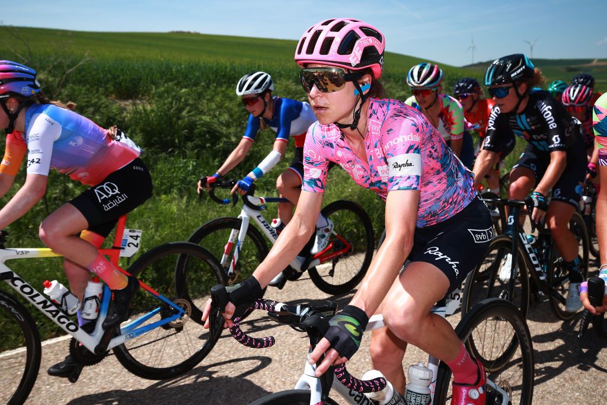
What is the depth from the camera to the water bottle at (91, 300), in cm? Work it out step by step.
Edge pixels: (96, 281), (88, 320)
Real span parallel to the image plane ≈ 30.1 cm
Span in the image = sqrt((96 - 88)^2 + (320 - 281)^2) = 40 px
Focal length ≈ 500 px
Depth = focal length * real span / span in the image = 500 * 30.1 / 40 = 376.2 cm
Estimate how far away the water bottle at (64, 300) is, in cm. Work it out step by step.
Edge pixels: (44, 281), (78, 310)
Real span parallel to the image plane ≈ 32.9 cm
Span in the image = sqrt((78 - 44)^2 + (310 - 281)^2) = 45 px
Depth = focal length * real span / span in the image = 500 * 32.9 / 45 = 365.6 cm
